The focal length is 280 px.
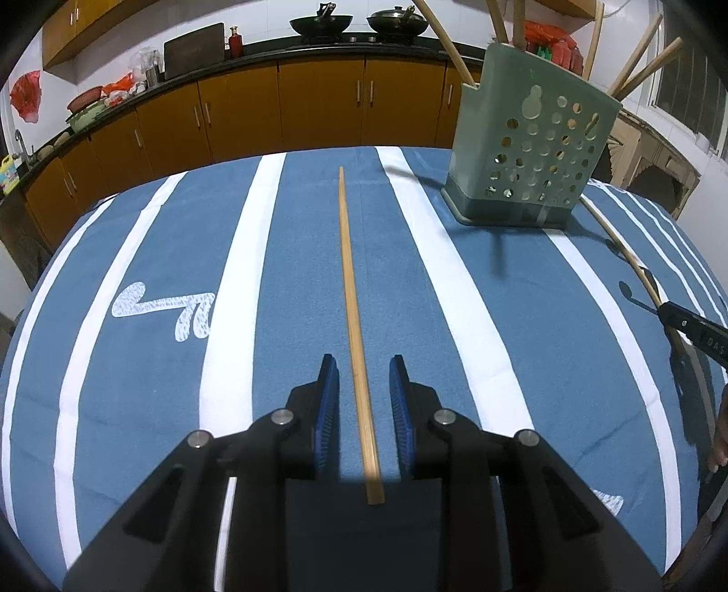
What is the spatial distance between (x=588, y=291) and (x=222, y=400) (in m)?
0.251

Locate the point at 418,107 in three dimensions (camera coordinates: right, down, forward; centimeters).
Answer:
(26.2, -89.1, 107.7)

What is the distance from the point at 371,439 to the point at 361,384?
26mm

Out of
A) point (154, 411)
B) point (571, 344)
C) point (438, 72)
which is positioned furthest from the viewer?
point (438, 72)

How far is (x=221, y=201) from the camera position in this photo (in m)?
0.222

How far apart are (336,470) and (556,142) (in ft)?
0.796

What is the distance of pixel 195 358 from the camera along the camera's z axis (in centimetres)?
12.7

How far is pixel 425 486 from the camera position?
0.094 m

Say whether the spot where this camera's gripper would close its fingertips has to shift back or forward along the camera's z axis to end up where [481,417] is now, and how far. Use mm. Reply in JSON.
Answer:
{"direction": "back", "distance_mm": 18}

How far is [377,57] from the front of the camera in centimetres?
87.1

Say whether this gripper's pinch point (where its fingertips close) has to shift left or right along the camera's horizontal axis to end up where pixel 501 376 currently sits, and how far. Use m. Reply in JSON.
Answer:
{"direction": "right", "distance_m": 0.070}

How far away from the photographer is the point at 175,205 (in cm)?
22.3

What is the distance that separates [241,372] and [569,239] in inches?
10.99

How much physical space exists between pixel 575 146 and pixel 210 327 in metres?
0.281

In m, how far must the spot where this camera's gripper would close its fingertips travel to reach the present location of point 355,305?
0.037

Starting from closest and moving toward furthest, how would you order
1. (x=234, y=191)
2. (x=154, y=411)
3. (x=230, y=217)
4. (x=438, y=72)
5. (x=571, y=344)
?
1. (x=154, y=411)
2. (x=571, y=344)
3. (x=230, y=217)
4. (x=234, y=191)
5. (x=438, y=72)

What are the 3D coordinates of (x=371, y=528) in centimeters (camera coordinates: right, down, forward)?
(0.3, 9.1, 8.2)

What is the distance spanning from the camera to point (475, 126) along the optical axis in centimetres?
15.4

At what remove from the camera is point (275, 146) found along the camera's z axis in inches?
45.36

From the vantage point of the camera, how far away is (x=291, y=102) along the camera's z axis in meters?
0.990

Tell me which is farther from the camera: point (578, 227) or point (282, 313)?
point (578, 227)

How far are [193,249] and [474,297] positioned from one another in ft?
0.652

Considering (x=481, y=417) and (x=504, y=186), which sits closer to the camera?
(x=481, y=417)

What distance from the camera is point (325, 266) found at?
0.170 m

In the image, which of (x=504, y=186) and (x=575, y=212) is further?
(x=575, y=212)

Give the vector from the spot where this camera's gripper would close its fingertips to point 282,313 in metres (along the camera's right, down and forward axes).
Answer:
(-0.043, -0.026, 0.017)

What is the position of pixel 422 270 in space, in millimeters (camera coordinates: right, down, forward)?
(37, -16, 170)
